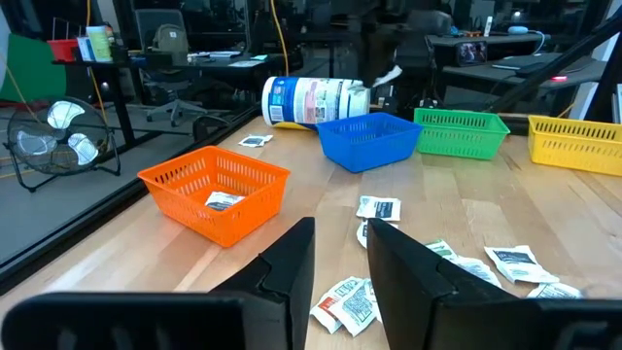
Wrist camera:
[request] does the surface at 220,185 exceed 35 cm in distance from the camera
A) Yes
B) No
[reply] A
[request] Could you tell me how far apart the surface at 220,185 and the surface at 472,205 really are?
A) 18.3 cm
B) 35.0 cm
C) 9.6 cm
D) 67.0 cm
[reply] B
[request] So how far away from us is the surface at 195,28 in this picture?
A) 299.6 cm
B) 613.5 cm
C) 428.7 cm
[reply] A
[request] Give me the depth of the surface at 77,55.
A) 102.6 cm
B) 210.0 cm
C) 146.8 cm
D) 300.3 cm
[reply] B
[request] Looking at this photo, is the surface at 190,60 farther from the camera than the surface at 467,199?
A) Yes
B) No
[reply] A
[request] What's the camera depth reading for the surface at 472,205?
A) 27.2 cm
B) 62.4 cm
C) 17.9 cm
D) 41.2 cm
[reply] D
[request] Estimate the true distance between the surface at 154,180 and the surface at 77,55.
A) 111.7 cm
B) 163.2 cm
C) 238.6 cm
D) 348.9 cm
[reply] C
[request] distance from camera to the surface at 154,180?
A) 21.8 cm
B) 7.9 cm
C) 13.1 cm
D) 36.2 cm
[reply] D
